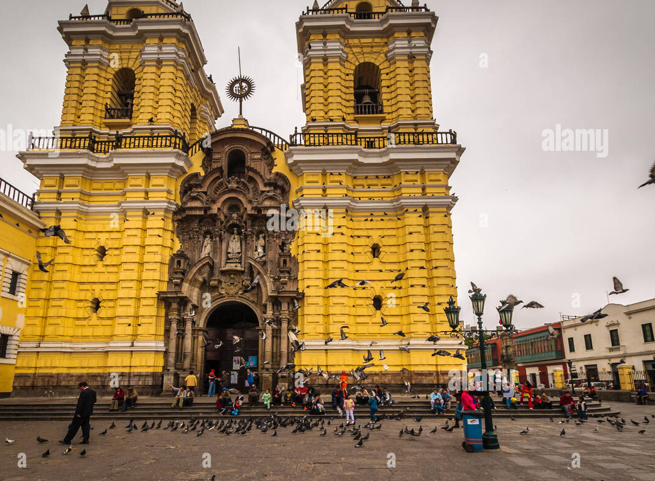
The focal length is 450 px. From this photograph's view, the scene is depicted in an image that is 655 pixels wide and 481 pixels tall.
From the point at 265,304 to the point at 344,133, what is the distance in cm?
994

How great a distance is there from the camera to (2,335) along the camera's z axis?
2001cm

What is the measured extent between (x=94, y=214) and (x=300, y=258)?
438 inches

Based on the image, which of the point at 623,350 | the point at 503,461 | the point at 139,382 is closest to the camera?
the point at 503,461

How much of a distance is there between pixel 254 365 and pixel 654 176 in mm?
17427

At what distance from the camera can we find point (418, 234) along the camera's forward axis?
22538 mm

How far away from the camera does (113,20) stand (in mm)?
26635

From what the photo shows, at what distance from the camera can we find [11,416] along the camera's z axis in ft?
51.0

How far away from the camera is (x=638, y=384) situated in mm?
29751

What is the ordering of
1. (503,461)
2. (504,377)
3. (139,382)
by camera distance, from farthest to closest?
1. (504,377)
2. (139,382)
3. (503,461)

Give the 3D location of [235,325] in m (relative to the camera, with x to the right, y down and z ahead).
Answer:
(-4.85, 4.49, 23.26)

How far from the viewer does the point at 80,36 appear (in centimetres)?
2595

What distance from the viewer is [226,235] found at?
23.3 metres

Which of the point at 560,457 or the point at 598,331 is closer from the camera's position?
the point at 560,457

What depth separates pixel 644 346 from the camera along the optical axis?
1413 inches

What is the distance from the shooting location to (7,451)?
9490mm

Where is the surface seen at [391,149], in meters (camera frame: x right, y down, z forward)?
(3.24, -4.69, 23.43)

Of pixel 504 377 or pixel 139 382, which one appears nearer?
pixel 139 382

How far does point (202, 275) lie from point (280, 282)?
13.3 feet

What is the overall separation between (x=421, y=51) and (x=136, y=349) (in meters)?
22.0

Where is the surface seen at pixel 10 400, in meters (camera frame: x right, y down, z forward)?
(-13.66, 6.89, 18.41)

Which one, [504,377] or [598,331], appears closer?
[504,377]

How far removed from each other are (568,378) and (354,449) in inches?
1787
